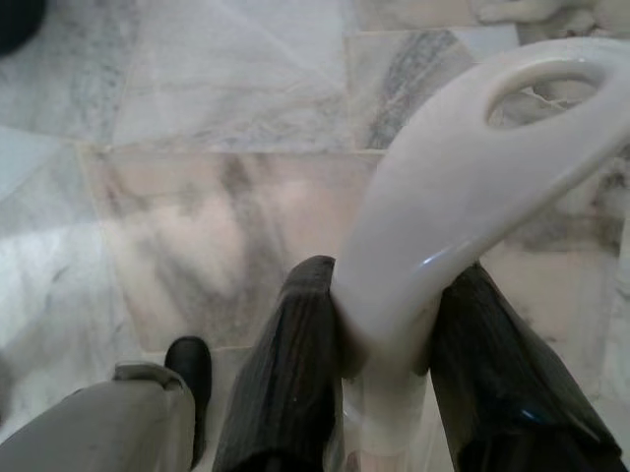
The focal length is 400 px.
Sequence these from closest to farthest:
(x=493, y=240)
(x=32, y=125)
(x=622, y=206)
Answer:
(x=493, y=240) < (x=32, y=125) < (x=622, y=206)

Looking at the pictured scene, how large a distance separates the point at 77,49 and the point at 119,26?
0.252ft

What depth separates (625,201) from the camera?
0.834 metres

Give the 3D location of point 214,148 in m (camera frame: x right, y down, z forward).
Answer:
(-0.166, -0.143, 0.667)

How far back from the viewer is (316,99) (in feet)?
2.285

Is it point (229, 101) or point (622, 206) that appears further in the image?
point (622, 206)

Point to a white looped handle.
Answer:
(472,186)

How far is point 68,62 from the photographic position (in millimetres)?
634

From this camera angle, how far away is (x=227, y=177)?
668 mm

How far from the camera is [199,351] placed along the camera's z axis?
641 millimetres

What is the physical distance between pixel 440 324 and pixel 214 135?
2.144 ft

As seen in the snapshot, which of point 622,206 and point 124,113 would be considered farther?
point 622,206

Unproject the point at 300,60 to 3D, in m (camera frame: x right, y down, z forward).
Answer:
(-0.022, -0.304, 0.694)

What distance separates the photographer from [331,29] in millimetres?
705

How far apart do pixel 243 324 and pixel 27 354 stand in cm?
32.9

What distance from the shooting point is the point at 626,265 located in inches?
32.48

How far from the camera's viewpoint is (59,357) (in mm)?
620

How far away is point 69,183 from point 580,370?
991 millimetres
